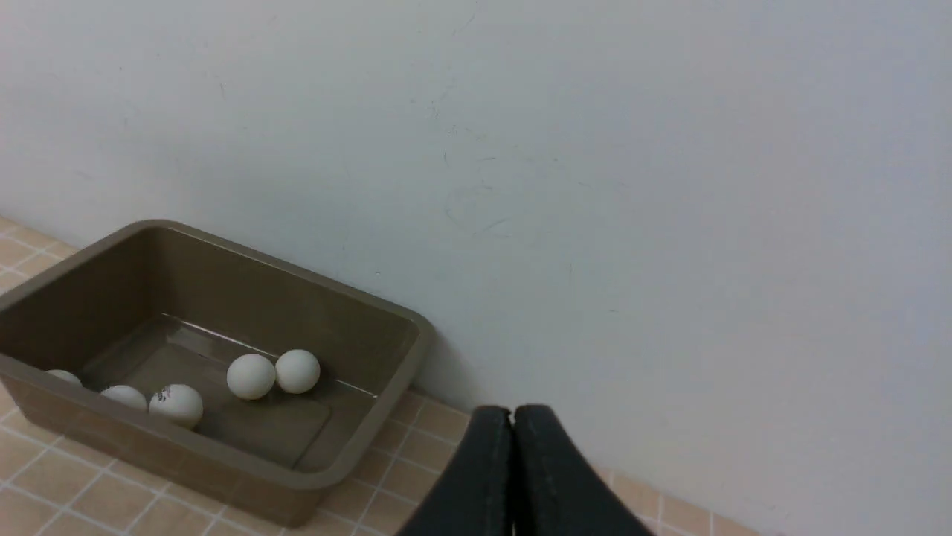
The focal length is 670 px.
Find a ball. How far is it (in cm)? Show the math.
Pixel: (295, 367)
Opposite edges: (294, 349), (301, 392)
Span in the image = sqrt((301 - 294)^2 + (392 - 349)^2) = 44 px
Real span ≈ 4.0 cm
Distance from the camera = focal length * real span / span in the image = 670 * 4.0 / 44 = 60.9 cm
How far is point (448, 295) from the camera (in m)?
0.620
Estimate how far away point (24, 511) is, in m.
0.474
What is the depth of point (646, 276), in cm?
55.1
